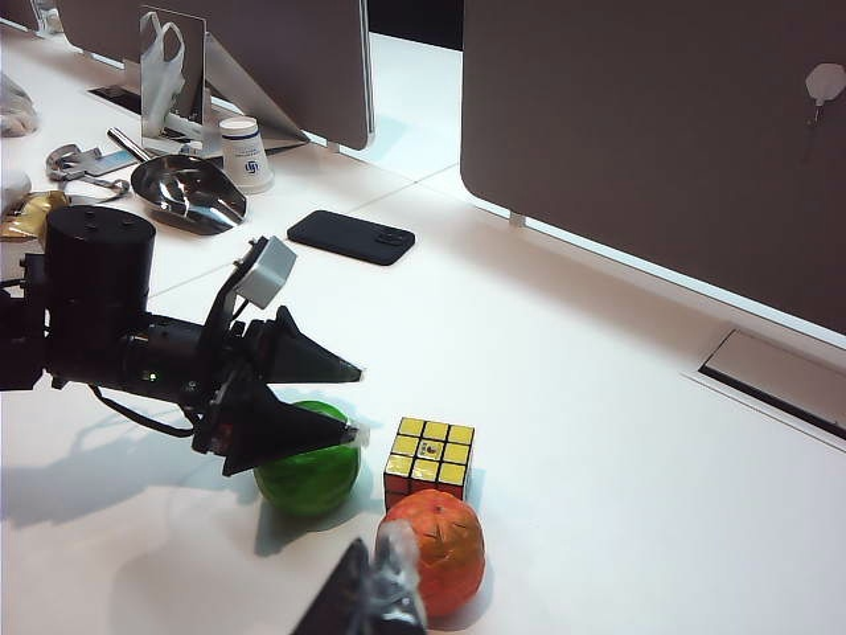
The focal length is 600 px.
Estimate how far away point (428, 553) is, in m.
0.364
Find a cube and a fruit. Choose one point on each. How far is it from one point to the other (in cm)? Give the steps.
Cube: pixel (430, 455), depth ≈ 43.3 cm
Fruit: pixel (444, 523), depth ≈ 37.5 cm
Gap in the image plane ≈ 3.0 cm
Depth gap = 43.3 - 37.5 = 5.8 cm
Total distance = √(gap in the image plane² + depth gap²) = √(3.0² + 5.8²) = 6.5 cm
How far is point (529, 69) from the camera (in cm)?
71.1
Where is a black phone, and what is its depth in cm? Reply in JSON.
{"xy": [333, 232], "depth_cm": 80.5}
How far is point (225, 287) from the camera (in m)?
0.379
